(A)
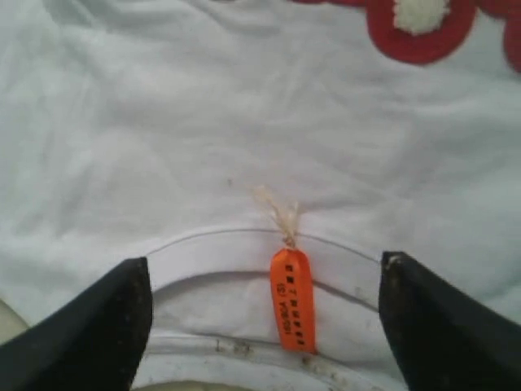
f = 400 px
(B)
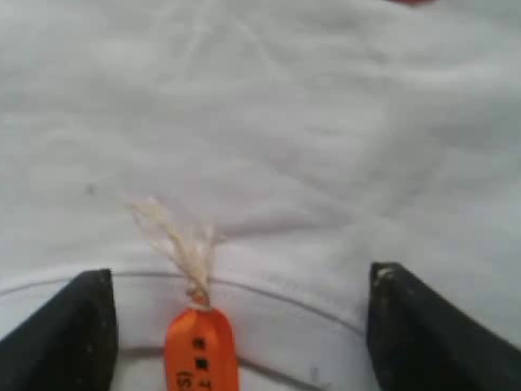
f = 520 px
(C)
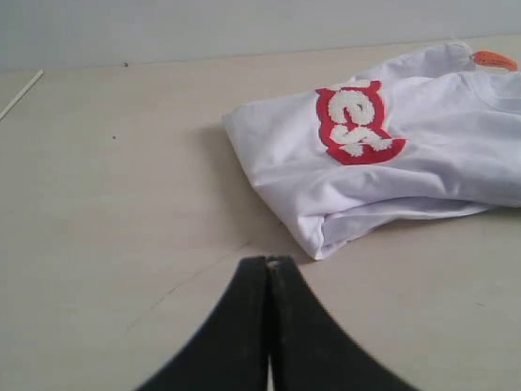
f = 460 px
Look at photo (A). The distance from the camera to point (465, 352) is 7.4 cm.
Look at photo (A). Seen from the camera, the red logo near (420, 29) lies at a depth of 15.7 cm.
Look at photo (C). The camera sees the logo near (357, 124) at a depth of 45.1 cm.
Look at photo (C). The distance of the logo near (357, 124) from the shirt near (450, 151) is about 9.9 cm.
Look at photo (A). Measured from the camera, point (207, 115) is 18.7 cm away.
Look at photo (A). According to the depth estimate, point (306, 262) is 17.3 cm from the camera.
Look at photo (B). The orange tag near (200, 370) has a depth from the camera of 12.6 cm.
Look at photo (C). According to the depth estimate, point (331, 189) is 36.0 cm from the camera.
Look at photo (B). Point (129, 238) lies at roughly 13.7 cm from the camera.
